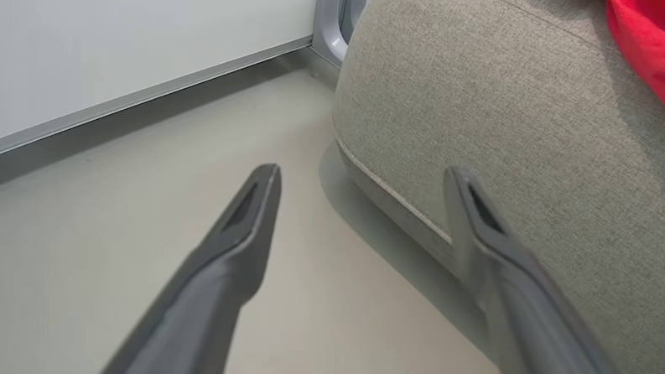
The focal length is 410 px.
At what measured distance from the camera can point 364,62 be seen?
0.38m

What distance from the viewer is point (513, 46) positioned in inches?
11.20

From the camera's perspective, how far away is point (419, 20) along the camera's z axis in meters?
0.33

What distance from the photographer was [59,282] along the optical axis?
16.82 inches

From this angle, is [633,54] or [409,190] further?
[409,190]

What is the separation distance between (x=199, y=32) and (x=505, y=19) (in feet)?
1.28

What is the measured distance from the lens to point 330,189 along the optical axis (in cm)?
56.9

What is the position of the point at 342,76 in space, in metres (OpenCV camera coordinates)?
(0.012, -0.119, 0.428)

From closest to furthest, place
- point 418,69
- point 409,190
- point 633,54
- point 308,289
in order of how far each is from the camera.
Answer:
1. point 633,54
2. point 418,69
3. point 409,190
4. point 308,289

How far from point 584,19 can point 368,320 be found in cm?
35.1

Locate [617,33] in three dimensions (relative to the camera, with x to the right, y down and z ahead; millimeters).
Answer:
(190, -101, 251)

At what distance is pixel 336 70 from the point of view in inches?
29.60

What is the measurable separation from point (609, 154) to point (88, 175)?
1.808 ft

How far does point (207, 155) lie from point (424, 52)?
354mm

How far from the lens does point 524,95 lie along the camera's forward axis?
0.28 metres

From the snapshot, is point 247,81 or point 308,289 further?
point 247,81

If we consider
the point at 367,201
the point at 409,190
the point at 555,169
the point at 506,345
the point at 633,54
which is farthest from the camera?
the point at 367,201

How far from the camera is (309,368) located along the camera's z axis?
41.4cm

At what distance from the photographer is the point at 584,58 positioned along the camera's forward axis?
0.26 m

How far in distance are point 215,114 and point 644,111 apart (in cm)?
54.0

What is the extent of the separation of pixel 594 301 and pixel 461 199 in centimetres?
28.7

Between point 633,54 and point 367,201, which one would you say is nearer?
point 633,54

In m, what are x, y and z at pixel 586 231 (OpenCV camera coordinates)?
(0.184, 0.033, 0.286)
